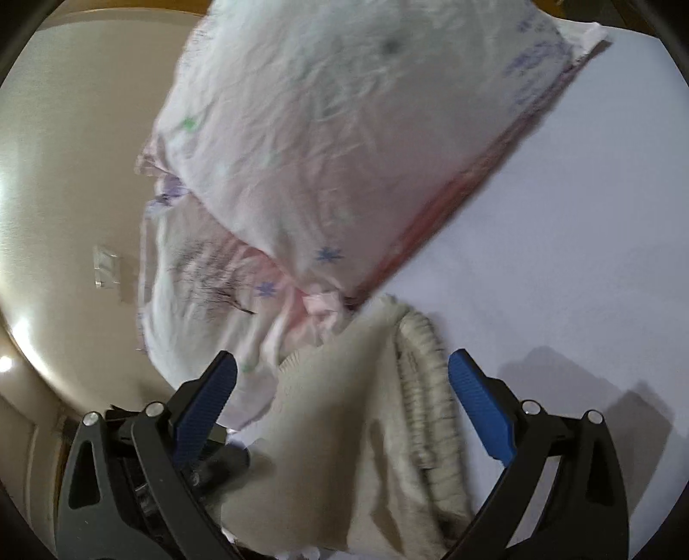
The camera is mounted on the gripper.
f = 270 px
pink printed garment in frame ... yes
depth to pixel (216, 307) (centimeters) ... 35
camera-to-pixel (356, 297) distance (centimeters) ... 32
